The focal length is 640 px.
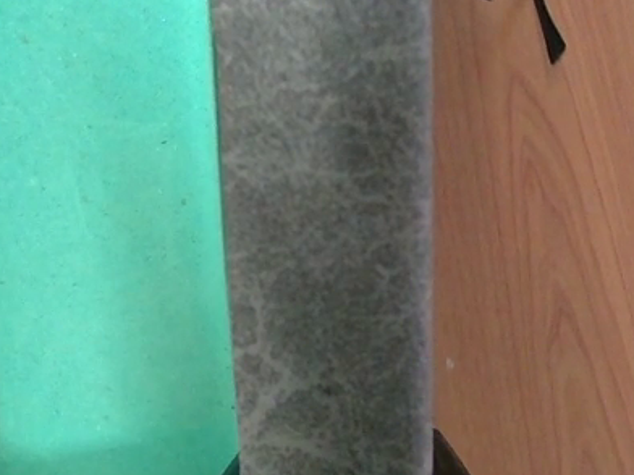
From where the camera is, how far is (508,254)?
0.255 m

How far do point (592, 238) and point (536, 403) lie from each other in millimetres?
77

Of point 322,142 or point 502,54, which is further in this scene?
point 502,54

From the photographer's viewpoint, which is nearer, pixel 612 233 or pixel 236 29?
pixel 236 29

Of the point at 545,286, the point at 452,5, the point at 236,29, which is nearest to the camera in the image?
the point at 236,29

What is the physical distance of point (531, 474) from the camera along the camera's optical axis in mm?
265

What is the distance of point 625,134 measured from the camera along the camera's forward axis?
0.285 metres

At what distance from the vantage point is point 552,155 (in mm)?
264

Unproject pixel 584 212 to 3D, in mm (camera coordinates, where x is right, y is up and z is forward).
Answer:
(118, 11, 274)

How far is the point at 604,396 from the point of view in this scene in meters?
0.285

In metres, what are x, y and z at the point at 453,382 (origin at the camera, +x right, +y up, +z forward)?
(0.053, -0.056, 0.244)

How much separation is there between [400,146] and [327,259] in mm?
11

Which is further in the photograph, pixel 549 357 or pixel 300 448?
pixel 549 357

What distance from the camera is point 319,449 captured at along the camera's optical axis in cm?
5.6

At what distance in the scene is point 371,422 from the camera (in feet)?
0.183

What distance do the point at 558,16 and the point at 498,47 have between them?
3.7 cm

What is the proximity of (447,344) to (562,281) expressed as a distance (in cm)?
6.6

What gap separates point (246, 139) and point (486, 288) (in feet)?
0.698

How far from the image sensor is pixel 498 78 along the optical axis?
250mm

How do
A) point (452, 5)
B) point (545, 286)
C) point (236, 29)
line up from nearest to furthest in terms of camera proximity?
1. point (236, 29)
2. point (452, 5)
3. point (545, 286)

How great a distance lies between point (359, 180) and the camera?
5.3 cm

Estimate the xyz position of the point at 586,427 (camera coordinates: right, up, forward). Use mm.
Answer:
(121, -85, 280)

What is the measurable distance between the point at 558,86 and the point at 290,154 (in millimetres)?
243
